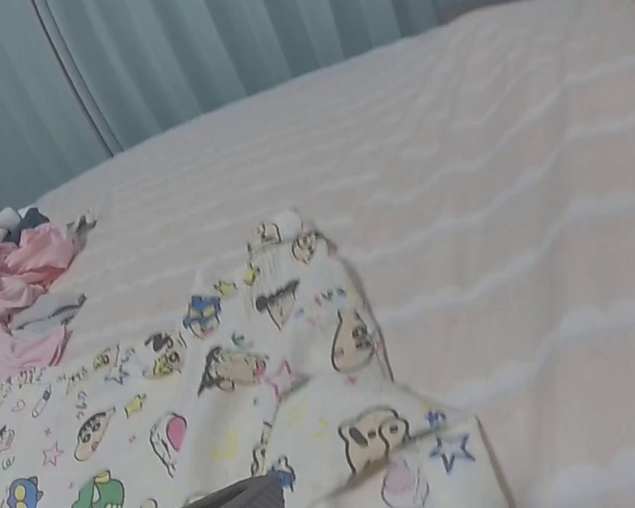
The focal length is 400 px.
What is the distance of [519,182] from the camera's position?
293mm

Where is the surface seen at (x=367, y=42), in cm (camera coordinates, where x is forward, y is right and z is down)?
(140.4, 14.5, -77.7)

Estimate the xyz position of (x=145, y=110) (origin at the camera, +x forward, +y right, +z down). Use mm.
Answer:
(1618, -715, -565)

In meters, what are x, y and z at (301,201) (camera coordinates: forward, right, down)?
(0.502, -0.020, -0.064)

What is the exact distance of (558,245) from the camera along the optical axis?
219 millimetres

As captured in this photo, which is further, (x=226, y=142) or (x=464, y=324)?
(x=226, y=142)

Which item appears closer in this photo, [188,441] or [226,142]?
[188,441]

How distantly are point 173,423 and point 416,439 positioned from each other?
20.2 centimetres

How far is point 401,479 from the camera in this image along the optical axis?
7.66 inches

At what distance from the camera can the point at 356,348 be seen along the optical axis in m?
0.270

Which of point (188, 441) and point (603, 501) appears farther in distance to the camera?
point (188, 441)

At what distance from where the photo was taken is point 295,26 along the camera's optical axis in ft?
4.532

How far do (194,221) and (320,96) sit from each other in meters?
0.448

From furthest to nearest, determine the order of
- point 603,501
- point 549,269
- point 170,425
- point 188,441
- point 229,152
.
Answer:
1. point 229,152
2. point 170,425
3. point 188,441
4. point 549,269
5. point 603,501

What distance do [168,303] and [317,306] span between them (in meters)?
0.228

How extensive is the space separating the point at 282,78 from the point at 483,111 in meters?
1.240

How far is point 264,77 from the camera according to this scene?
1.505m

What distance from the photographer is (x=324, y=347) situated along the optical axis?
27.8 centimetres

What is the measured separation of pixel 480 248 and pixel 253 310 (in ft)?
0.645

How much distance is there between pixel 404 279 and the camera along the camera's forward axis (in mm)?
309

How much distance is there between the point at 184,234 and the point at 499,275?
0.457 meters

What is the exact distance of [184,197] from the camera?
717 millimetres

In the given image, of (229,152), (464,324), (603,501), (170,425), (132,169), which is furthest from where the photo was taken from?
(132,169)
